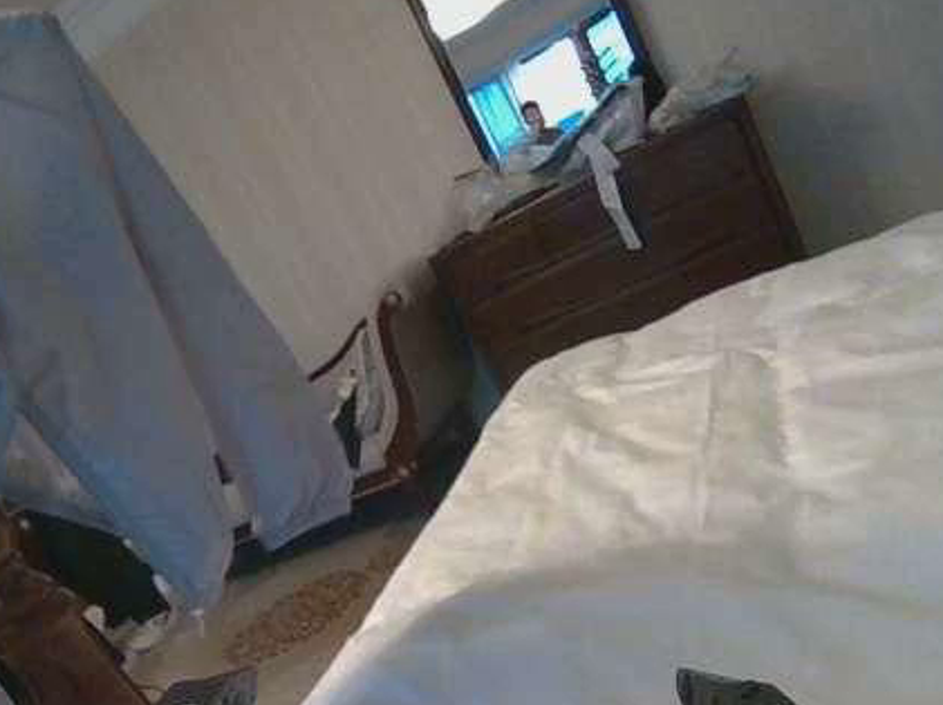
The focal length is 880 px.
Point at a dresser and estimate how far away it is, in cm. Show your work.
Pixel: (549, 280)
Edges: (458, 314), (773, 175)
Span in the image = √((773 − 458)² + (314 − 175)²) = 344 px
True span ≈ 115.9 cm
Depth = focal length × true span ÷ span in the image = 880 × 115.9 ÷ 344 = 296.5 cm
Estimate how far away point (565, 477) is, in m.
1.102
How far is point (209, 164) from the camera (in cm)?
386.1
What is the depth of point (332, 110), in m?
3.592
